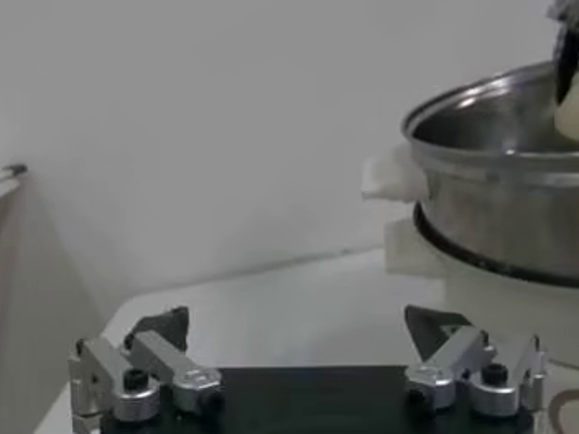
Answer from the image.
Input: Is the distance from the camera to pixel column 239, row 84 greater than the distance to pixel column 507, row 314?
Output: yes
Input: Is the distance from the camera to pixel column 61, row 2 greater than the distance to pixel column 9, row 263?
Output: no
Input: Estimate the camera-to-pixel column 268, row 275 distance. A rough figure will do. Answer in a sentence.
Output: In this image, the depth of pixel column 268, row 275 is roughly 73 cm.
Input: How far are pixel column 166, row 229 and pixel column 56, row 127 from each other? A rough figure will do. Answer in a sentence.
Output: As the crow flies, pixel column 166, row 229 to pixel column 56, row 127 is 20 cm.
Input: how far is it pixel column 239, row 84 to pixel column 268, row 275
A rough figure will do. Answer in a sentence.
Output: The straight-line distance between pixel column 239, row 84 and pixel column 268, row 275 is 25 cm.
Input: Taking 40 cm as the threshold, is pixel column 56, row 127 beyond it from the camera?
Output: yes
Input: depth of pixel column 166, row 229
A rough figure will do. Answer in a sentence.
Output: The camera is separated from pixel column 166, row 229 by 75 cm.
